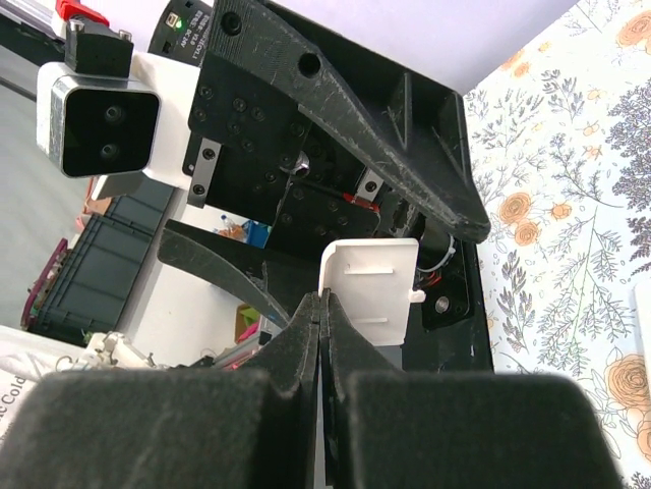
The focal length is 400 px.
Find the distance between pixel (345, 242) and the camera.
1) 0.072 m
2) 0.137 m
2)
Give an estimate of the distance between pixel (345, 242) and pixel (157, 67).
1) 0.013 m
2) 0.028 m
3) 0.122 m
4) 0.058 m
3)
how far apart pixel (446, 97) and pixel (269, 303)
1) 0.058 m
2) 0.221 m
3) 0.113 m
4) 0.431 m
3)
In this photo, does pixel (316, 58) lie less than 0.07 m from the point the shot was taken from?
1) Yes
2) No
2)
